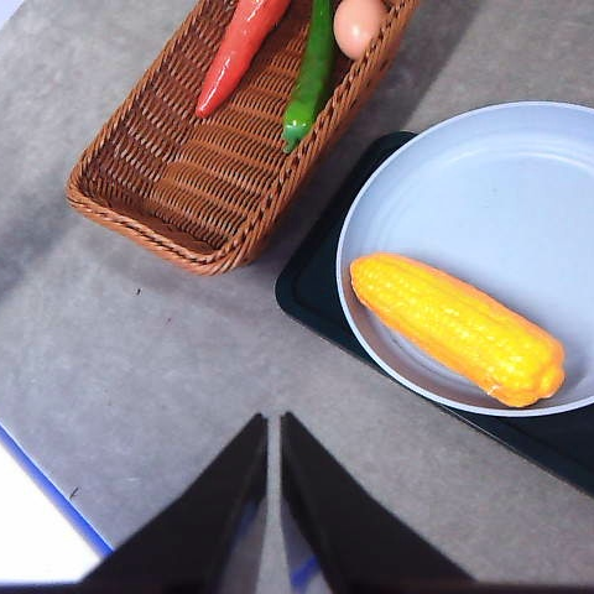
A grasp on the corn requires a jaw opening of about 44 millimeters.
Of the pair the corn and the green pepper, the one farther out is the green pepper.
End to end, the corn spans about 131 millimeters.
Looking at the basket and the plate, what sits nearer the lens is the plate.
